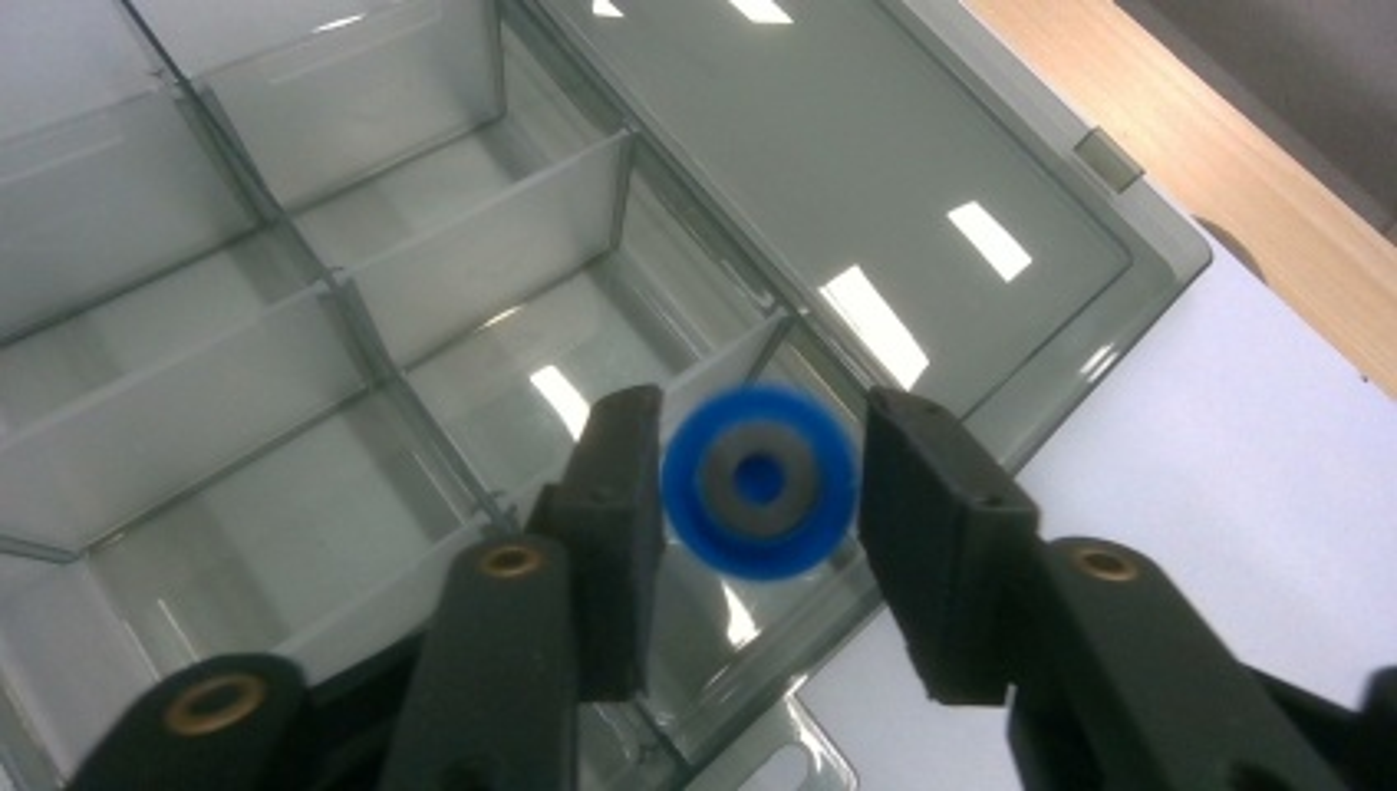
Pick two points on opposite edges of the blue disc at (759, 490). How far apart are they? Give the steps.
Real size ≈ 2.5 cm
Edge pixels: (759, 387), (759, 578)
Size in the image = 578 − 387 = 191 px
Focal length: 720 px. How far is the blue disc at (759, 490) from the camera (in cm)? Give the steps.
Distance = focal length × real size / size in the image = 720 × 2.5 / 191 = 9.4 cm
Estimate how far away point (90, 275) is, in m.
0.142
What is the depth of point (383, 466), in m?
0.146
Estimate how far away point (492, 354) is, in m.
0.160
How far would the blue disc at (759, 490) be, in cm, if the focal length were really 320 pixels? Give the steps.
Distance = focal length × real size / size in the image = 320 × 2.5 / 191 = 4.2 cm
